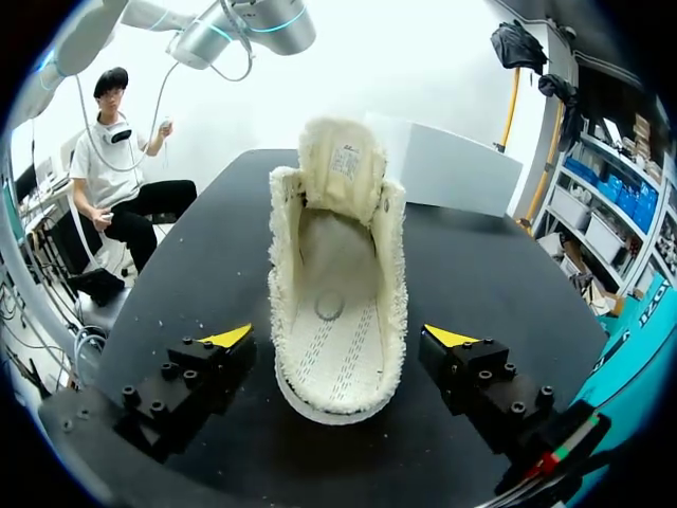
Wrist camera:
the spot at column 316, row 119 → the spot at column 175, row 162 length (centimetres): 177
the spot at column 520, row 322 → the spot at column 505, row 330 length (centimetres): 3
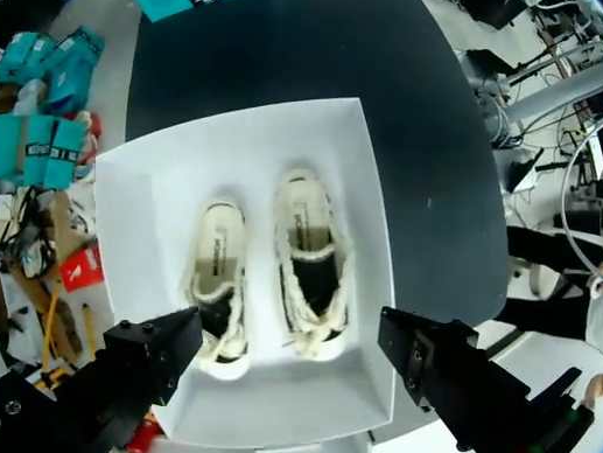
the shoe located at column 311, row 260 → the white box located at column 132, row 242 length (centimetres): 23
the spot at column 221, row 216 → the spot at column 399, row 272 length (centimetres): 28
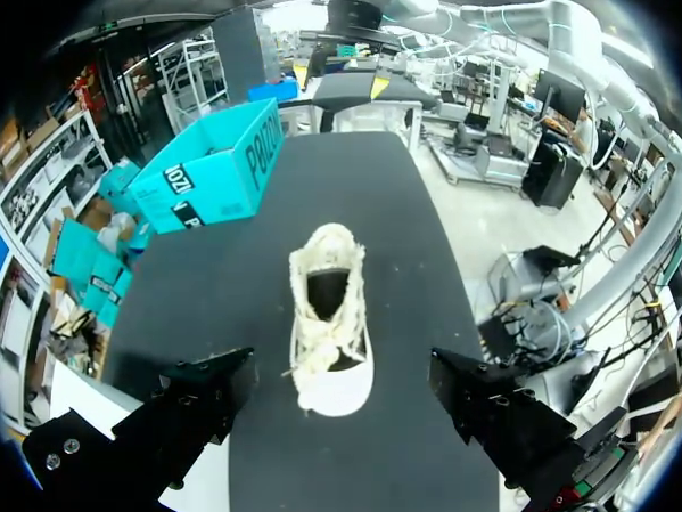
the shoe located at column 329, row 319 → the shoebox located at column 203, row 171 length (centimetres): 35
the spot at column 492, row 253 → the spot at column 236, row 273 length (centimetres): 147
